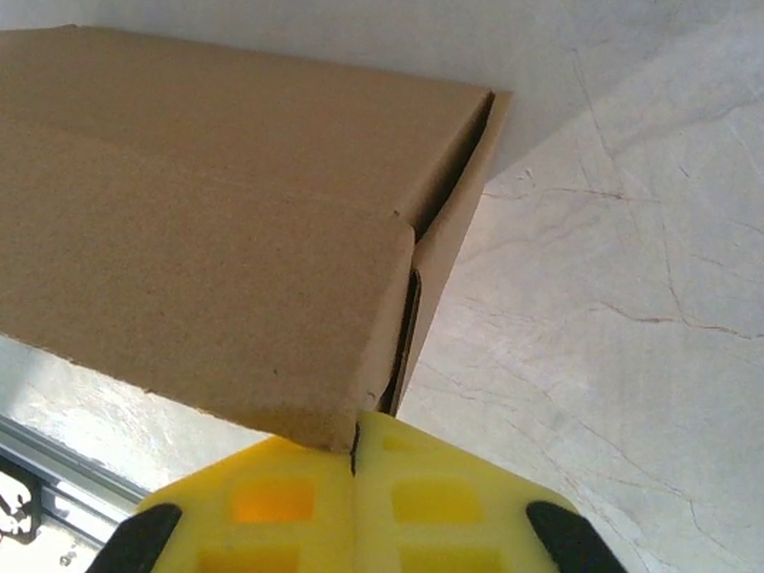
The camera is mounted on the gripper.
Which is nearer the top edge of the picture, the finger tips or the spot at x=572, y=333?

the spot at x=572, y=333

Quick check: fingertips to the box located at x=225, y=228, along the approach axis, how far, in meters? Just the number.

0.025

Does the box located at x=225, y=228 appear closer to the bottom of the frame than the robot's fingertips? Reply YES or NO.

NO

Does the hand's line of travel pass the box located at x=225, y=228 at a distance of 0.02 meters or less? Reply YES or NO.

NO

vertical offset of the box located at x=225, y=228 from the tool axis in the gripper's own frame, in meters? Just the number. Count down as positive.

-0.028

